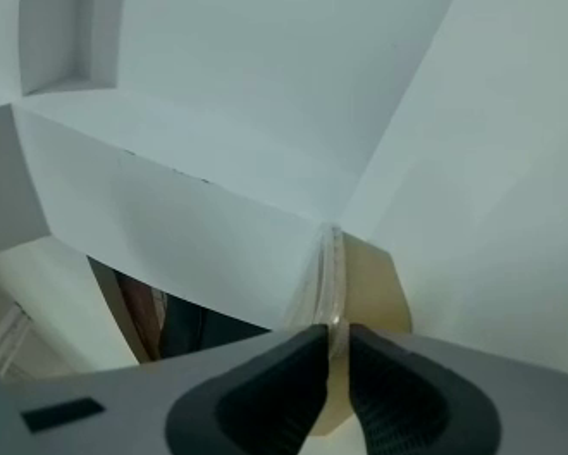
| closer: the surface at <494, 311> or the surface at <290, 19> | The surface at <494, 311>. |
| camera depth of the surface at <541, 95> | 6.6 centimetres. |
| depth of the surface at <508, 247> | 7.4 centimetres. |
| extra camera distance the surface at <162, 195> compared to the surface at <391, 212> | 24.5 centimetres. |
